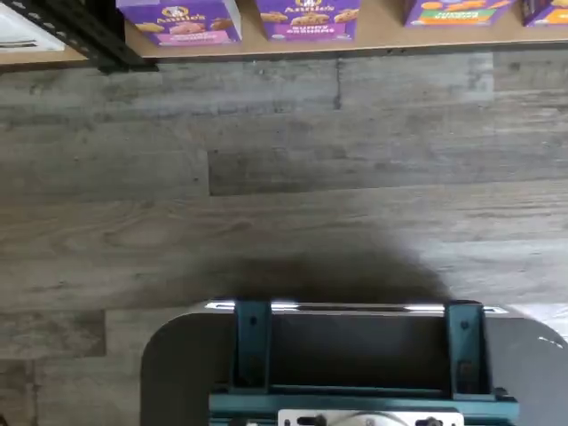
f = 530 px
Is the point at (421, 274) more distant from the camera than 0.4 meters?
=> yes
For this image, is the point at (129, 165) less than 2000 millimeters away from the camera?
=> yes
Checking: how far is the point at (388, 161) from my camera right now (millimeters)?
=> approx. 936 millimeters
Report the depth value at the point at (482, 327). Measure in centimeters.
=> approx. 57.5 centimeters
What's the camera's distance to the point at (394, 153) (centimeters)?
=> approx. 93.5 centimeters
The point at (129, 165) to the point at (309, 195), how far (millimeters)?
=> approx. 328 millimeters
